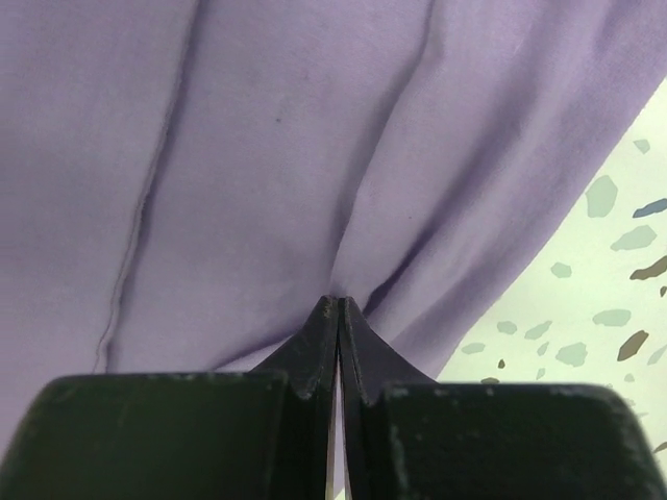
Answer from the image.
pixel [218, 344] vs pixel [351, 180] closest: pixel [351, 180]
distance between pixel [265, 174] and pixel [325, 177] (m): 0.021
pixel [325, 177] depth value (m): 0.143
pixel [112, 281] distance from lens (m): 0.146
distance from camera to pixel [265, 174] (m): 0.139
pixel [28, 340] distance from viewpoint (m): 0.154
